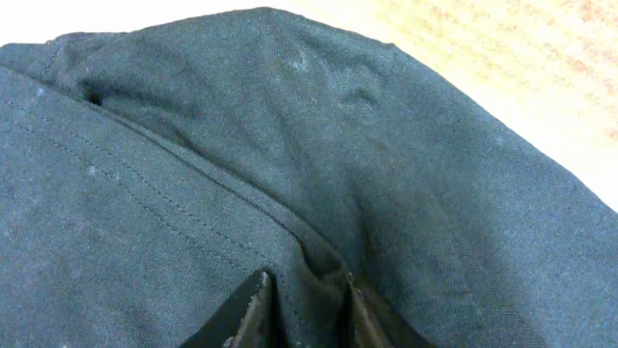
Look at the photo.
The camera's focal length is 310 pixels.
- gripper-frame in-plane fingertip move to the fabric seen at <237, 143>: Left: 25 millimetres, up: 33 millimetres.
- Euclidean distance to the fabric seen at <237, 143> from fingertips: 55 millimetres.
